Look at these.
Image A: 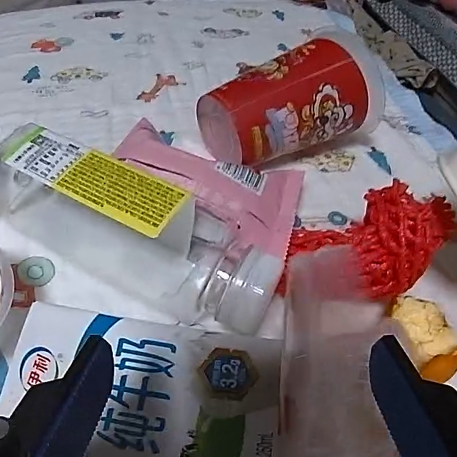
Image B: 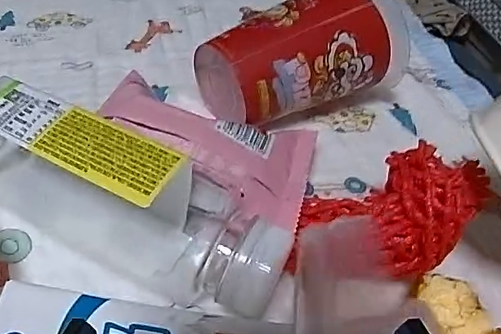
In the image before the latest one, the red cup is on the right.
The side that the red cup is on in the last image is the right.
